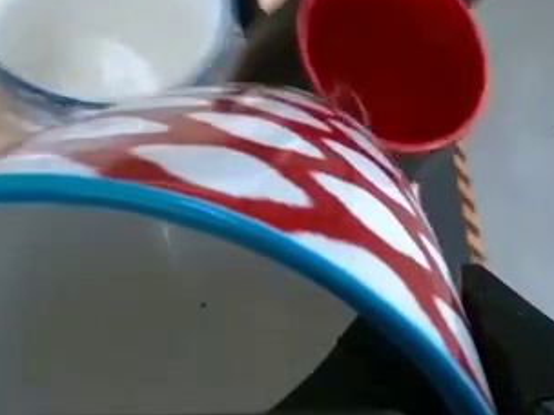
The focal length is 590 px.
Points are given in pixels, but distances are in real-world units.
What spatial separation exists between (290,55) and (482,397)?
178 millimetres

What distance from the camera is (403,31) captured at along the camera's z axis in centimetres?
26.5

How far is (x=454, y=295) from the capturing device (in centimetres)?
8.6

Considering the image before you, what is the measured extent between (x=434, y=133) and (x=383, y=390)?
0.193 metres

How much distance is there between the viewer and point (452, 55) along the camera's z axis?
250 millimetres

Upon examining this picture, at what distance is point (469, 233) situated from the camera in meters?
1.364

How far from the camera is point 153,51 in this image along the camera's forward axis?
0.658 feet

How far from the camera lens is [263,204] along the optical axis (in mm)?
69

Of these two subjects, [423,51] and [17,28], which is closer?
[17,28]

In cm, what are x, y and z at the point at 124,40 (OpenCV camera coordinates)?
(-4.7, -5.4, 19.9)

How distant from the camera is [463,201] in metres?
1.379

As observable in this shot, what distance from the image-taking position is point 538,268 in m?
1.405

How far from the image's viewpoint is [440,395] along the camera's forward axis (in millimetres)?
62

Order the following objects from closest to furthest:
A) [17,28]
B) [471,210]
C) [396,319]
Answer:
[396,319], [17,28], [471,210]

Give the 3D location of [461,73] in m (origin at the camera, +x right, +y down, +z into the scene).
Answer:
(0.081, -0.058, 0.246)

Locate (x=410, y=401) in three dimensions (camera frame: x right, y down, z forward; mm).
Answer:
(14, 20, 60)

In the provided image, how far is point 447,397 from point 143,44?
16.8cm

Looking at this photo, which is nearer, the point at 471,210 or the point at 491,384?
the point at 491,384

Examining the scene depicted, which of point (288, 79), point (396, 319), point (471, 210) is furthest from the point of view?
point (471, 210)

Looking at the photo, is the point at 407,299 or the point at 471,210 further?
the point at 471,210

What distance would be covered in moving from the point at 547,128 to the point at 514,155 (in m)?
0.153

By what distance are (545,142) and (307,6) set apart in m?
1.467

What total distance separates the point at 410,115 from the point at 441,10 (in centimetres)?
4.8
